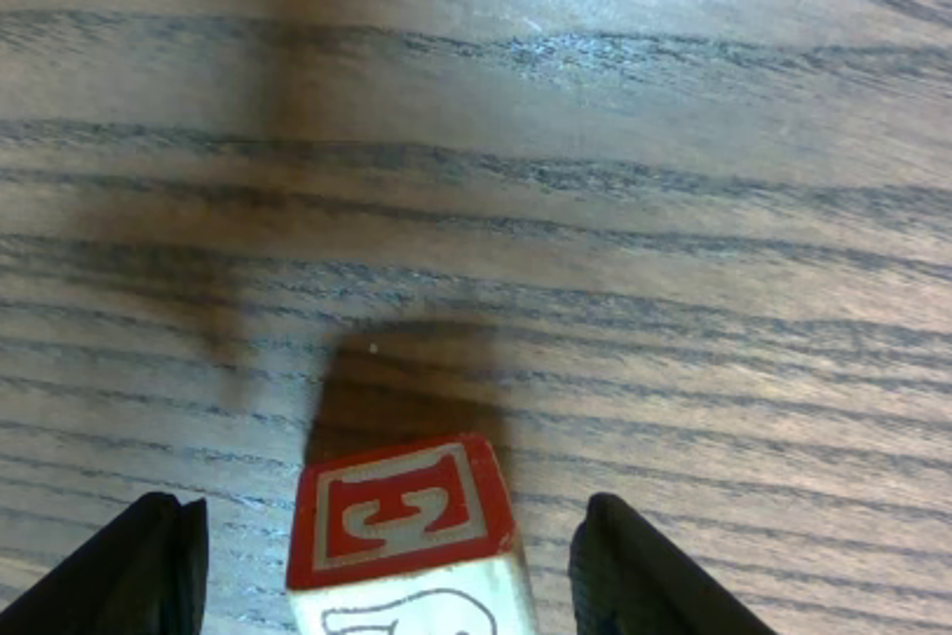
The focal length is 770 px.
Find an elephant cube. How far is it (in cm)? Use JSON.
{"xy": [411, 596], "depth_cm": 9.1}
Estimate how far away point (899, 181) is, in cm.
10.8
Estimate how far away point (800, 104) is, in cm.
10.5
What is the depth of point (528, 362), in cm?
11.6
